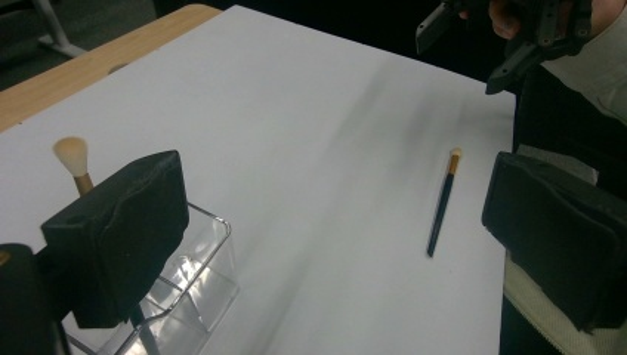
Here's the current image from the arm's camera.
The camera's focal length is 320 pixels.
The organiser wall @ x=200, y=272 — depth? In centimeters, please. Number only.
16.8
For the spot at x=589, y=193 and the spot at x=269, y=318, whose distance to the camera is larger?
spot at x=269, y=318
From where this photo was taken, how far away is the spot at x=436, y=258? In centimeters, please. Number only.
28.7
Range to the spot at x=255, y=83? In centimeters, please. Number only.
43.3
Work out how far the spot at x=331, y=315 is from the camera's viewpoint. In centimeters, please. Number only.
24.4
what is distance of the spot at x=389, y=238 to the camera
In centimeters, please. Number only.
29.5
